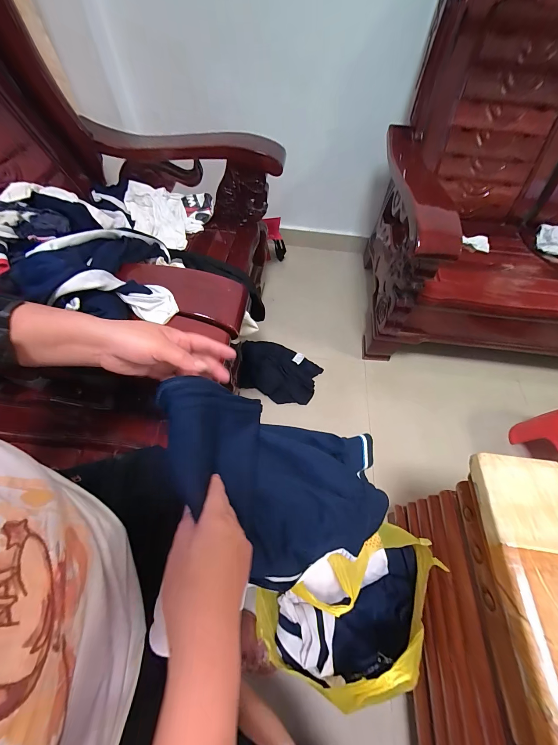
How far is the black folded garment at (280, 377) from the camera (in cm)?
101.4
